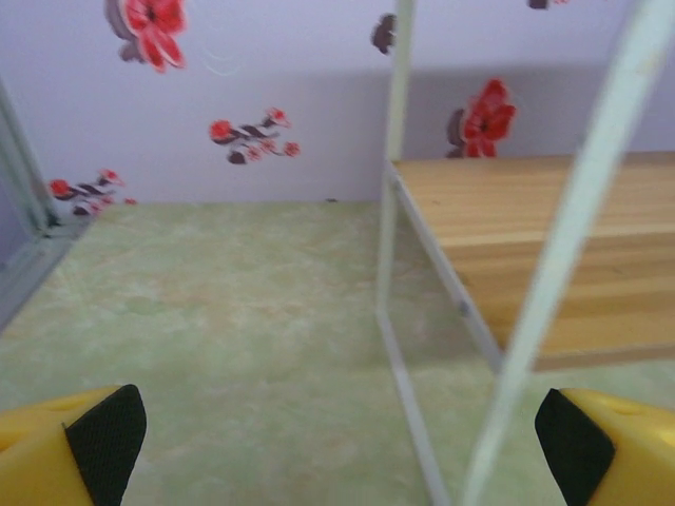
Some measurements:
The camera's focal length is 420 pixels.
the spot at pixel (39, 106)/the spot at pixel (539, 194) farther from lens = spot at pixel (39, 106)
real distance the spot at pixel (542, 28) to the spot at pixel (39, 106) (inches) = 24
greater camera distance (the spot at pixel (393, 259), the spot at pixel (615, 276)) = spot at pixel (393, 259)
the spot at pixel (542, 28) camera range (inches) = 19
